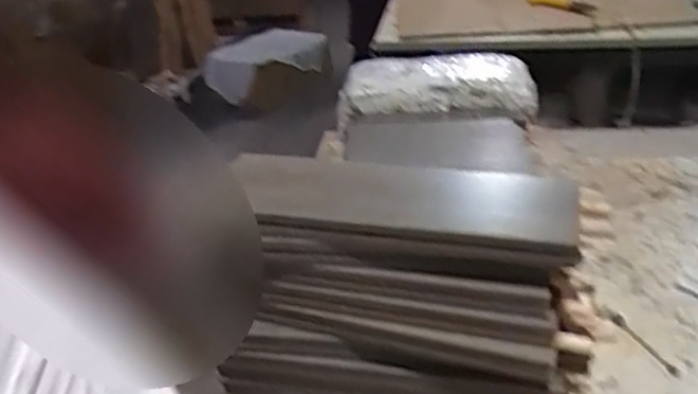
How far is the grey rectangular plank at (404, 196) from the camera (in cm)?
37.7
